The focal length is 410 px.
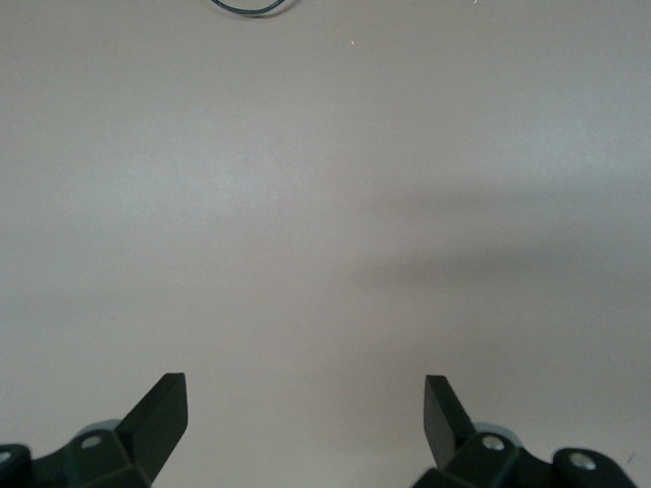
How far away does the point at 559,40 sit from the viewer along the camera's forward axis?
0.51 metres

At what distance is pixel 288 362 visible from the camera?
23.12 inches

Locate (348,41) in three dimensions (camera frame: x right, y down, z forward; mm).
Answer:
(31, -267, 532)

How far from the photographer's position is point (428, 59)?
52.6cm

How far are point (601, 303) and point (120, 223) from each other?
68.0 centimetres

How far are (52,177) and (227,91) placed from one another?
0.28 m

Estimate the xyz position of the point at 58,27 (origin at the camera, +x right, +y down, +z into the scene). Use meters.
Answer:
(-0.360, -0.292, 0.551)

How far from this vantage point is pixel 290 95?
541 millimetres

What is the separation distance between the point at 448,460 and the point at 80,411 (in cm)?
68.4

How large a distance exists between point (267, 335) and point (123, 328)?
0.698 ft

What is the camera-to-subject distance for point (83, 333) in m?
0.60

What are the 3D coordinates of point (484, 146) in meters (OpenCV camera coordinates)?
(0.210, -0.129, 0.532)

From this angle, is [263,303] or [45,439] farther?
[45,439]

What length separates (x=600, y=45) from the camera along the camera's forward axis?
0.51 metres

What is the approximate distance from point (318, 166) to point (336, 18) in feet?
0.64

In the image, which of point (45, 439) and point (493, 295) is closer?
point (493, 295)

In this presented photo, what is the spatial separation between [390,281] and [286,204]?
179 mm

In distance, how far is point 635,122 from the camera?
1.687 ft

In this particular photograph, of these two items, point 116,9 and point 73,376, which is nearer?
point 116,9

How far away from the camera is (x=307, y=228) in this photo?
1.838ft

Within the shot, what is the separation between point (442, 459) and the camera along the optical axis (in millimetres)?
114
